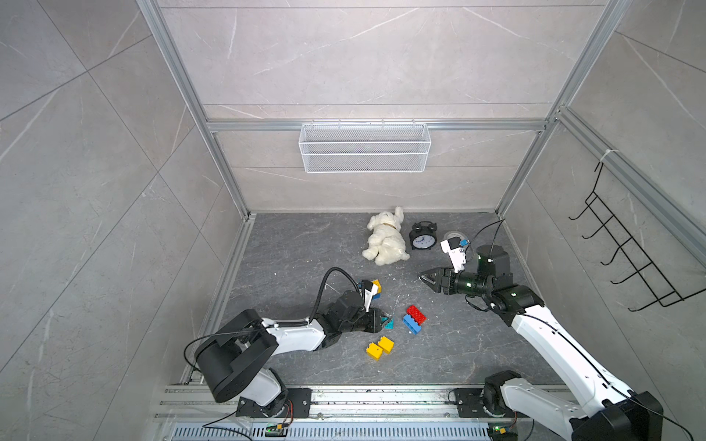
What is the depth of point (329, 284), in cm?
99.7
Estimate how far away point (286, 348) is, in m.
0.538
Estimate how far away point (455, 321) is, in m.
0.909
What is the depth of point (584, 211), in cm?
80.5
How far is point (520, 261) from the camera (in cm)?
112.1
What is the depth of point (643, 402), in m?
0.388
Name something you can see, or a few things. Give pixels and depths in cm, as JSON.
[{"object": "yellow lego brick", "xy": [375, 351], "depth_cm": 81.8}, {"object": "yellow lego brick", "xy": [387, 345], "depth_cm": 83.1}]
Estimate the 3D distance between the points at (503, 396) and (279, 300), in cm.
72.3
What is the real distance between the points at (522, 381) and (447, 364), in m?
0.224
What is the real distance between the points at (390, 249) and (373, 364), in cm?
38.9
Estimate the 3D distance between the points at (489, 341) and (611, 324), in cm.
31.5
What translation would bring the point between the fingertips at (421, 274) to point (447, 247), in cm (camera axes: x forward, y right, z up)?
-5.3, 5.7, 8.1
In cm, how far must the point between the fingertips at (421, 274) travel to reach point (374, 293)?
15.3
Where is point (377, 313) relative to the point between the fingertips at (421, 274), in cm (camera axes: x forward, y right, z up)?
-0.8, -12.5, -10.7
